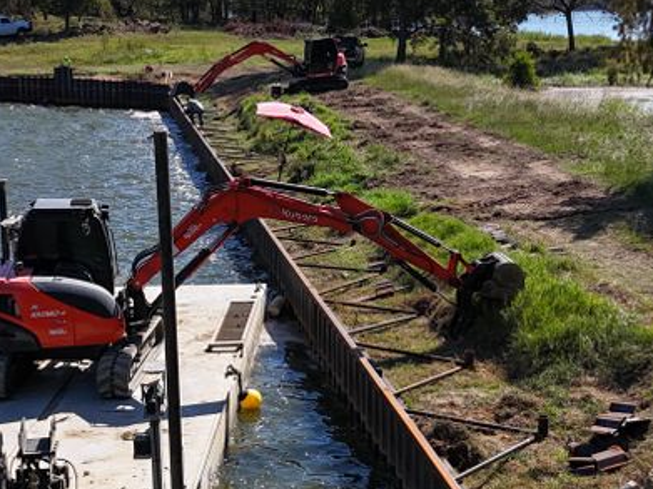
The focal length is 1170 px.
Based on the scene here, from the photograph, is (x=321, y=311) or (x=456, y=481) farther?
(x=321, y=311)

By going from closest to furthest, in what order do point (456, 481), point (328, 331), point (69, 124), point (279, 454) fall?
point (456, 481), point (279, 454), point (328, 331), point (69, 124)

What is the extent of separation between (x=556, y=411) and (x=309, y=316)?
6533 mm

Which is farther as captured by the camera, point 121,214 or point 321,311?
point 121,214

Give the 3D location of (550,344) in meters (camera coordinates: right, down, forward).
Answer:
(3.16, 1.41, 16.48)

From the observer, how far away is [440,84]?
4933 cm

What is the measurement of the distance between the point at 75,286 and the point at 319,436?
4244 millimetres

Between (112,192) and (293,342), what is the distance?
16672 millimetres

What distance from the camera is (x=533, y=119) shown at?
1521 inches

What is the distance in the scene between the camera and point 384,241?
17.3m

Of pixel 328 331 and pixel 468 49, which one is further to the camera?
pixel 468 49

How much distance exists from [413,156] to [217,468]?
20.7 metres

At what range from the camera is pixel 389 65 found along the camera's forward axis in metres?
62.0

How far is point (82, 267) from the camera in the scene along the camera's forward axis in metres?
15.3

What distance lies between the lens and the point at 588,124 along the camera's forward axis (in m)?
37.0

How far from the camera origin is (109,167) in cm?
4108

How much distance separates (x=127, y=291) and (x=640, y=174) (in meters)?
15.8

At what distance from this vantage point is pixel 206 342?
18.1 meters

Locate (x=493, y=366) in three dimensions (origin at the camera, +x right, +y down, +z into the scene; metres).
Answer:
(2.42, 1.76, 16.87)

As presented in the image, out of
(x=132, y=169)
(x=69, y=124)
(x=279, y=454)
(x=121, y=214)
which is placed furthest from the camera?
(x=69, y=124)

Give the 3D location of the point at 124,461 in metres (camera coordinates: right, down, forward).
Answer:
(-2.32, 2.49, 13.47)

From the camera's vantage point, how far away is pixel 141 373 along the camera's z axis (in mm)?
16405

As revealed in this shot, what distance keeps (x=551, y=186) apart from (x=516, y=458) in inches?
606
